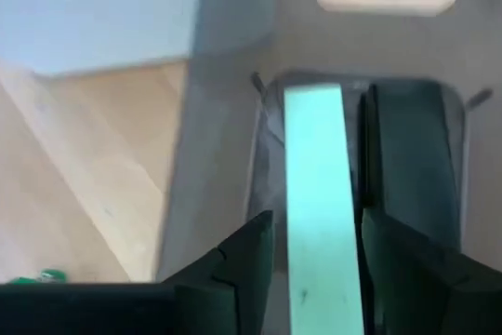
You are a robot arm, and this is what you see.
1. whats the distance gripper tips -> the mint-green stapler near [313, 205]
0.015 m
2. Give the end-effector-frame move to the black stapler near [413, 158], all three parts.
right by 0.040 m, then up by 0.016 m, then forward by 0.021 m
